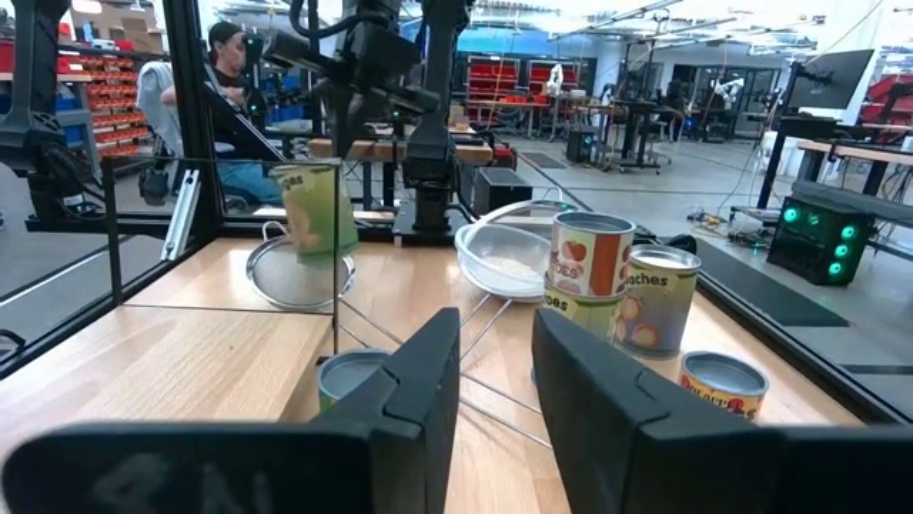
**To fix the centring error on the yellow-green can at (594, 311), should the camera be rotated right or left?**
right

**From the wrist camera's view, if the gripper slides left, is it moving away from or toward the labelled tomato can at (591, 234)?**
away from

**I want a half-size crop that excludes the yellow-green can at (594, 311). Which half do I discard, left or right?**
right

